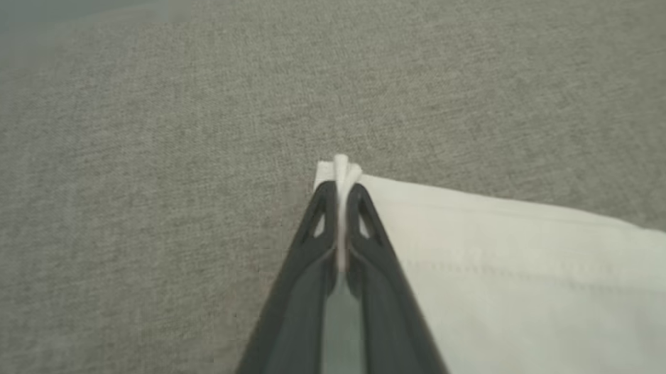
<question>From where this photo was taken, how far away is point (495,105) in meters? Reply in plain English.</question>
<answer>0.103 m from the camera.</answer>
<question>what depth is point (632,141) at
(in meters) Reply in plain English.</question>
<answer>0.098 m from the camera.</answer>
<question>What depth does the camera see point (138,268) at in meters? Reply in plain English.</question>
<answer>Depth: 0.087 m.</answer>
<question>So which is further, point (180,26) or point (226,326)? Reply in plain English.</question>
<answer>Point (180,26), by depth.</answer>
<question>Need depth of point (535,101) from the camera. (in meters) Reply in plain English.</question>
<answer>Point (535,101) sits about 0.103 m away.</answer>
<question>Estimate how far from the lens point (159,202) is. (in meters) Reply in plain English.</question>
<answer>Roughly 0.093 m.</answer>
